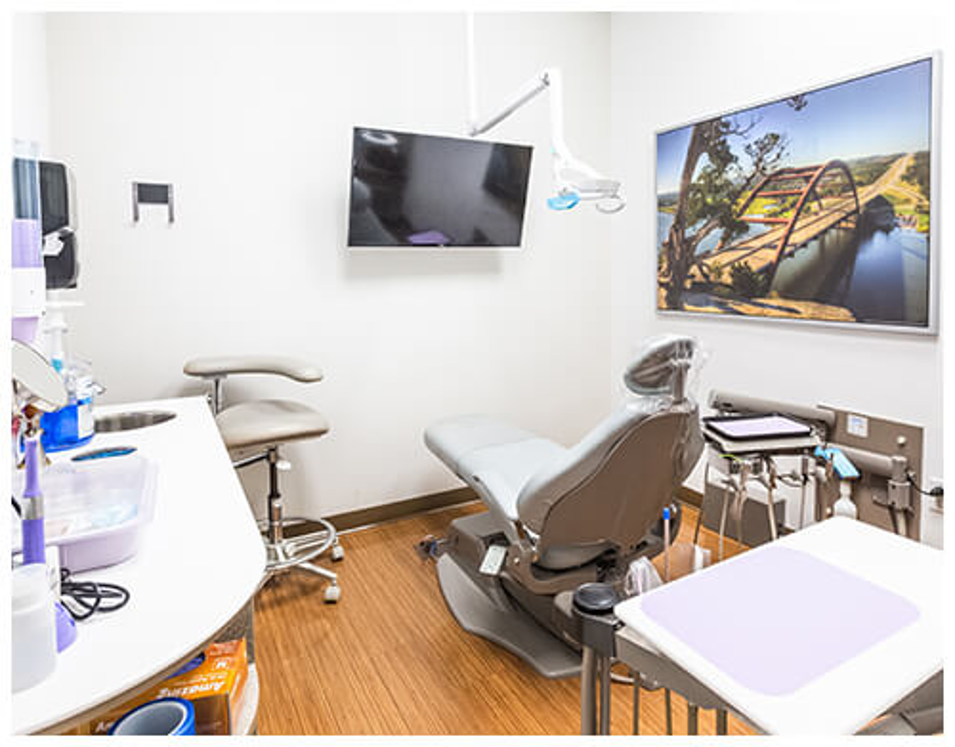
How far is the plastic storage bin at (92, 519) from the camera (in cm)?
107.8
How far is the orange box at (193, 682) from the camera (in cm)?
92.3
